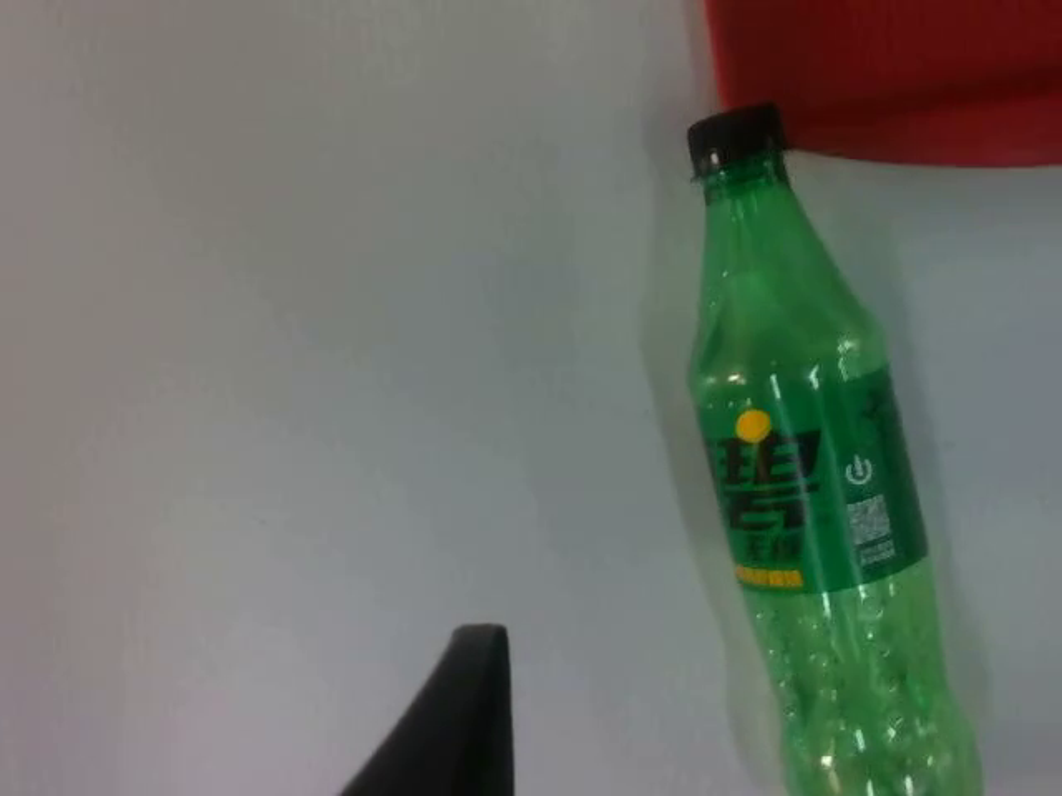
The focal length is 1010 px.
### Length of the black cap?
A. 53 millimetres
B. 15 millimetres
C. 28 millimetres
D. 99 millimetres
C

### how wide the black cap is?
15 millimetres.

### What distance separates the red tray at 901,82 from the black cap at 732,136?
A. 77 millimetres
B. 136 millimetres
A

